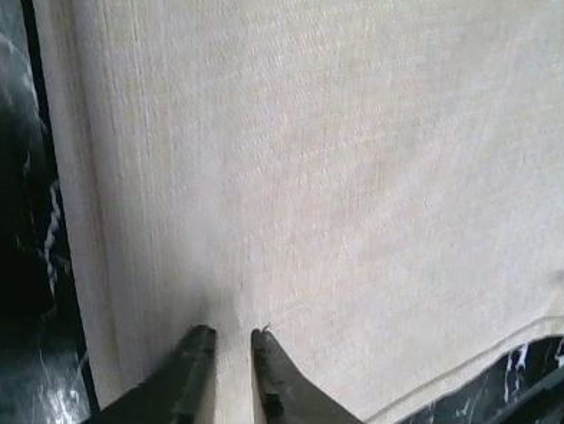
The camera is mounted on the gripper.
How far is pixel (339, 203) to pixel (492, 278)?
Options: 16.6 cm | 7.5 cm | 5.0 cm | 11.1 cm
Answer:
11.1 cm
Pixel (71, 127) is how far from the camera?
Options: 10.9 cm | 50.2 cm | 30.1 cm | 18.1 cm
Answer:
10.9 cm
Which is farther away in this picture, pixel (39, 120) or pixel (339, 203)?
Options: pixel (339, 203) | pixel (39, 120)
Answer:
pixel (339, 203)
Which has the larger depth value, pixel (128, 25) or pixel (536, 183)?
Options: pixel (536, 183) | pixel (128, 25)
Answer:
pixel (536, 183)
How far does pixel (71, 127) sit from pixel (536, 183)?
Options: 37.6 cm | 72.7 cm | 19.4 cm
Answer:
19.4 cm
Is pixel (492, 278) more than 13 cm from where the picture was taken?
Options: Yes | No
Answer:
Yes
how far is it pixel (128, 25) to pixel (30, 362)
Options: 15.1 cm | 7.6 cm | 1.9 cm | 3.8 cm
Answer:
7.6 cm
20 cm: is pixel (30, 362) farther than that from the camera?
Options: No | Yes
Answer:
No
